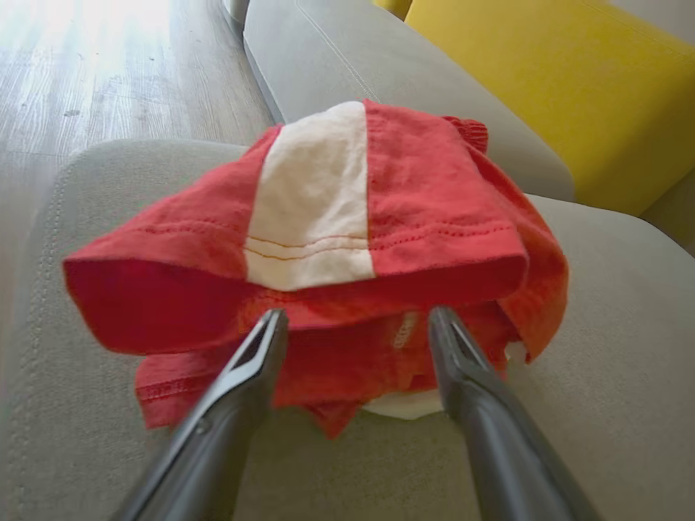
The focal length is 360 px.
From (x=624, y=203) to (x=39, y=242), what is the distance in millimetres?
1056

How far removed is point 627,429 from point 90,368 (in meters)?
0.34

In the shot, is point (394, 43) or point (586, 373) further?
point (394, 43)

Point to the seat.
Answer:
(615, 347)

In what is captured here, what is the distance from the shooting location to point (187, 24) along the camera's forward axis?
1369 millimetres

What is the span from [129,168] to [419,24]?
4.303 ft

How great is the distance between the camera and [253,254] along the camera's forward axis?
14.4 cm

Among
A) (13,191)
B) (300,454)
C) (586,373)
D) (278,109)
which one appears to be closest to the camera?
(300,454)

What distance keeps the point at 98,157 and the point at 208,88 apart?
0.97m

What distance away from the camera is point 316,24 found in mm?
815

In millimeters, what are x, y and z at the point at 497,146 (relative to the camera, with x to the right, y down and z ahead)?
(270, -205, 629)

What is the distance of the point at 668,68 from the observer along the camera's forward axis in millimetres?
659

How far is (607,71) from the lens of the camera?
748mm

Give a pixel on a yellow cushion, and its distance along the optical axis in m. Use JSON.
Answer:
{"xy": [565, 95], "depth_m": 0.828}

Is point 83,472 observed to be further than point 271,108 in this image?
No

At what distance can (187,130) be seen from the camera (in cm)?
91.5

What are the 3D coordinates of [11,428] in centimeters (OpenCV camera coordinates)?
(-15.1, 7.6, 15.5)

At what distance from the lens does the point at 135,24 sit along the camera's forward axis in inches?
47.74

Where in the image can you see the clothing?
[413,210]

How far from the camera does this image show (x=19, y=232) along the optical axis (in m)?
0.57
